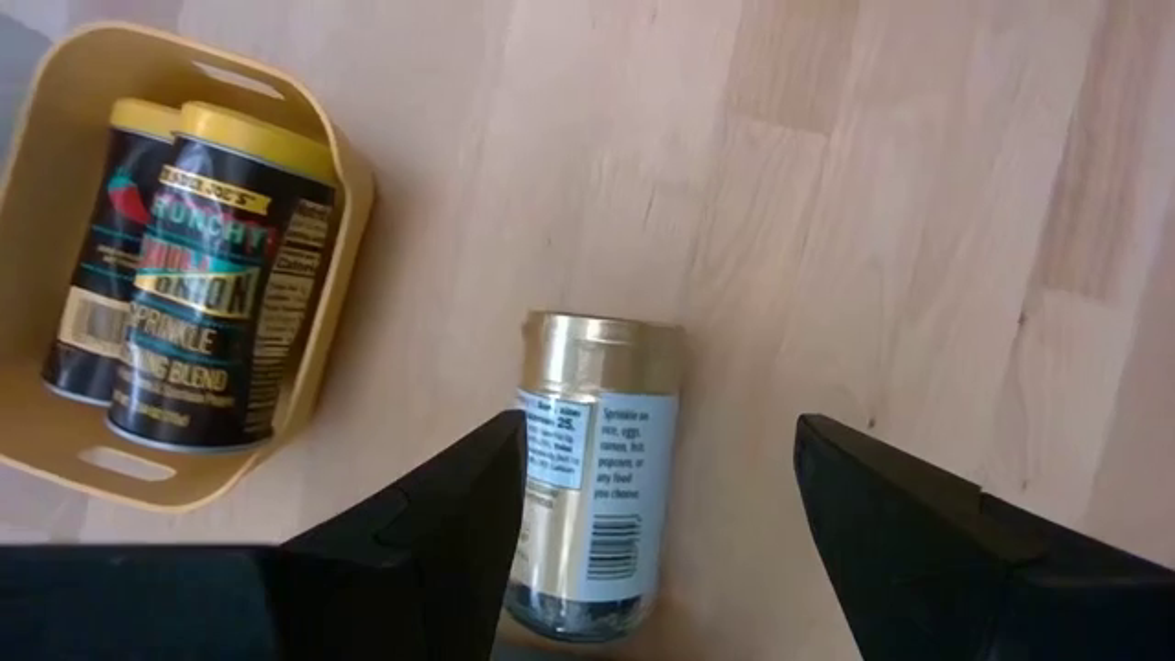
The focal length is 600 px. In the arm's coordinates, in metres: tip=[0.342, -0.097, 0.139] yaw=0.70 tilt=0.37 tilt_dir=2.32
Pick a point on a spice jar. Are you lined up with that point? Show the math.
Spice jar: at (597, 467)
Where the gripper would land: (629, 399)
Gap right in the picture ~ -0.011 m
Gap up in the picture ~ -0.022 m
Picture right, in the arm's axes = (cos(yaw), sin(yaw)) = (cos(0.70), sin(0.70)) = (0.765, 0.644)
Picture up, in the arm's axes = (-sin(yaw), cos(yaw)) = (-0.644, 0.765)
Move = gap right * picture right + gap up * picture up = -0.011 * (0.765, 0.644) + (-0.022) * (-0.644, 0.765) = (0.006, -0.024) m
Target = tip + move = (0.342, -0.097) + (0.006, -0.024) = (0.348, -0.121) m
Length of the move = sqrt(0.006**2 + (-0.024)**2) = 0.025 m
Lined up (within 0.02 m)? 0.025 >= 0.02, so no
